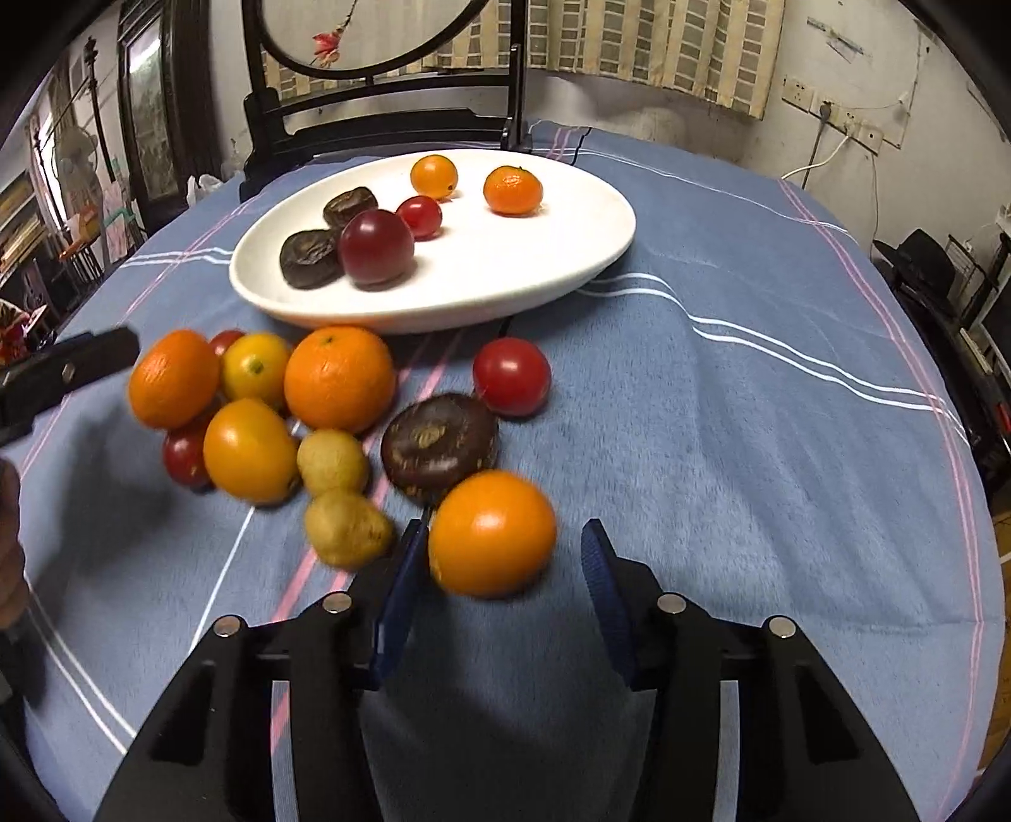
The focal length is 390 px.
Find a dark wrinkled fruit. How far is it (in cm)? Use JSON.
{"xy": [440, 441], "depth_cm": 12.7}
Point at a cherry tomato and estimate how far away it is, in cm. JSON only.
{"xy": [510, 369], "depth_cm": 14.0}
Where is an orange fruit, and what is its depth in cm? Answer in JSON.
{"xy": [493, 529], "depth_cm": 9.9}
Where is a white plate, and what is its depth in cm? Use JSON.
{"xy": [490, 267], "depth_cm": 20.8}
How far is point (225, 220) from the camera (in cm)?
30.2
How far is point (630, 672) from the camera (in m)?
0.06
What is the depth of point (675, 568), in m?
0.12
